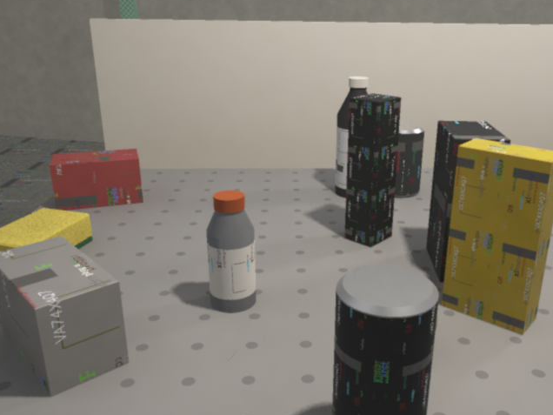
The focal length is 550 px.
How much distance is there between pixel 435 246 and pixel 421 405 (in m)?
0.302

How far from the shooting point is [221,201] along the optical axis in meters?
0.521

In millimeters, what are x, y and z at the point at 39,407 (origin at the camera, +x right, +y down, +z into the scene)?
(-180, 152, 431)

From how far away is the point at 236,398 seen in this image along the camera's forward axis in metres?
0.433

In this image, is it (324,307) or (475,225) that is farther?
(324,307)

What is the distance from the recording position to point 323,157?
1186 millimetres

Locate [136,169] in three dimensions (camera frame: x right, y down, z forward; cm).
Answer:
(-21.0, -5.7, 83.9)

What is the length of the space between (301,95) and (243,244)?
2.203ft

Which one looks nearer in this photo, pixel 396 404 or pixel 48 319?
pixel 396 404

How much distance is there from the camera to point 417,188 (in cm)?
87.2

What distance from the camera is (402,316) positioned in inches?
12.61

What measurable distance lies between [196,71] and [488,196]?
0.778 metres

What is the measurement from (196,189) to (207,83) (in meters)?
0.312

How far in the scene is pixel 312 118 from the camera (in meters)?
1.157

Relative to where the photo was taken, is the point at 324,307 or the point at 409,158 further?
the point at 409,158

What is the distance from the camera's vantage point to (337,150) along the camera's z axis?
859 millimetres

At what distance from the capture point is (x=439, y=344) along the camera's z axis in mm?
492
